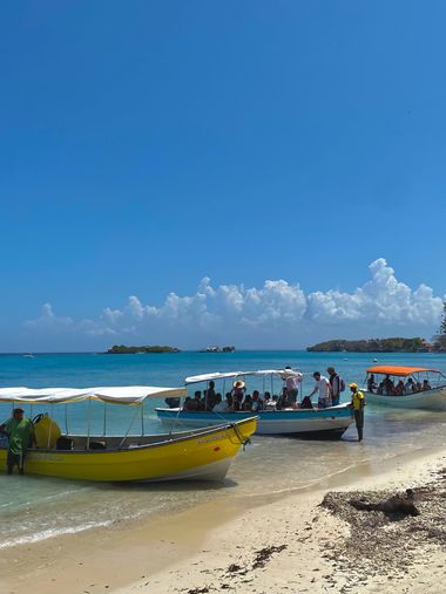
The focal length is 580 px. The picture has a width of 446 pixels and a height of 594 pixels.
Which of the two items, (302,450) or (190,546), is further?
(302,450)

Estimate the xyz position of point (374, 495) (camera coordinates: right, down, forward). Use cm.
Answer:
(273, 357, 1051)

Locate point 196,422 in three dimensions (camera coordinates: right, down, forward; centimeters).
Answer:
(-101, 480, 2218)

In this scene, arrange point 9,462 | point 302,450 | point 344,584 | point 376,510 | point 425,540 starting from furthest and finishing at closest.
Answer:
point 302,450 → point 9,462 → point 376,510 → point 425,540 → point 344,584

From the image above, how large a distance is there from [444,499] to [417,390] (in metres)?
22.1

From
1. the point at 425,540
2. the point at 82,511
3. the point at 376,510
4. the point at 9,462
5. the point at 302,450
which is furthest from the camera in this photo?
the point at 302,450

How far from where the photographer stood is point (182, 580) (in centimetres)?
731

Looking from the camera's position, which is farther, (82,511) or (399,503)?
(82,511)

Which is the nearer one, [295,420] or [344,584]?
[344,584]

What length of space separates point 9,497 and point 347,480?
758cm

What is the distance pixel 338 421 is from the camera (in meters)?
20.2

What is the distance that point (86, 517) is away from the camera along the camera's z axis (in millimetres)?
11161

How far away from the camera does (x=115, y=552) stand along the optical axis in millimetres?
8834

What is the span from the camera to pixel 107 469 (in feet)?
45.1

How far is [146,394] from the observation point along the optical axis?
540 inches

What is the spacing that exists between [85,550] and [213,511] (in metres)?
2.87

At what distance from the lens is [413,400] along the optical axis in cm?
3082

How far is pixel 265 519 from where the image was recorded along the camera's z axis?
33.2 ft

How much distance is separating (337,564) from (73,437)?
10.3 m

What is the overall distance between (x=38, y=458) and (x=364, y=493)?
8.24m

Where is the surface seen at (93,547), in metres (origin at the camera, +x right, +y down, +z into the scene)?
(-2.02, 3.92, 9.16)

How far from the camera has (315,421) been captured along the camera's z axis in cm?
2034

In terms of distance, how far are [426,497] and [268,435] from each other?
11106 millimetres
